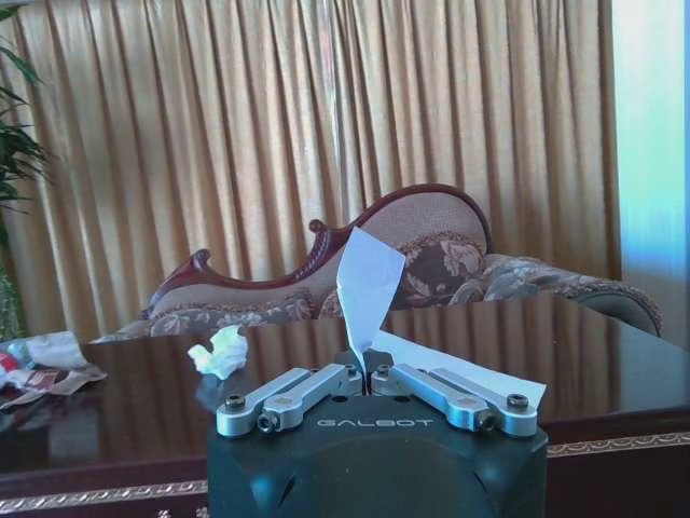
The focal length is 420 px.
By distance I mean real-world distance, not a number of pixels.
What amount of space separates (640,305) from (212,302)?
1.577m

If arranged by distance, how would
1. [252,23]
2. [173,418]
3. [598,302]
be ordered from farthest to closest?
[252,23], [598,302], [173,418]

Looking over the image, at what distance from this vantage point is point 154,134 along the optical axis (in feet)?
8.048

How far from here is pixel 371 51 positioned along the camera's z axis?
95.49 inches

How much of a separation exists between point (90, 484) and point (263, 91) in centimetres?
236.2

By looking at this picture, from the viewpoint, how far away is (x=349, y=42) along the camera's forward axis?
7.910 ft

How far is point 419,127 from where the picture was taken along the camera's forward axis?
2.482m

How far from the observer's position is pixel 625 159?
2.040 meters

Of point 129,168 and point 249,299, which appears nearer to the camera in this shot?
point 249,299

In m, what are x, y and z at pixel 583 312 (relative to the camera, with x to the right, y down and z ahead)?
(0.396, 0.083, 0.682)

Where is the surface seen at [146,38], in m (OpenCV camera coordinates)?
(-1.111, -1.274, 2.383)

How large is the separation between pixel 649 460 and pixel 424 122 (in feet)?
7.649

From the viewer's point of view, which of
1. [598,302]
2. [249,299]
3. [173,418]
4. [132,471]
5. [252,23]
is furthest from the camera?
[252,23]

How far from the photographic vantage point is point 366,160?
2.489 meters

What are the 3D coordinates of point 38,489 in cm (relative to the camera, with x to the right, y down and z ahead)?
(-29.4, 22.2, 40.7)

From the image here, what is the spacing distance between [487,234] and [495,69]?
1111mm

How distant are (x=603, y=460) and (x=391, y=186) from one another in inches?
87.50

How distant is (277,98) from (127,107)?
875 mm

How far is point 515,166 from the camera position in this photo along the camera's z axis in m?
2.522

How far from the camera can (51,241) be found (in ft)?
8.233

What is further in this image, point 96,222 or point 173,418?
point 96,222

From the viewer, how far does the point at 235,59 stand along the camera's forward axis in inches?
94.19

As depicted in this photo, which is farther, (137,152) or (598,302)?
(137,152)
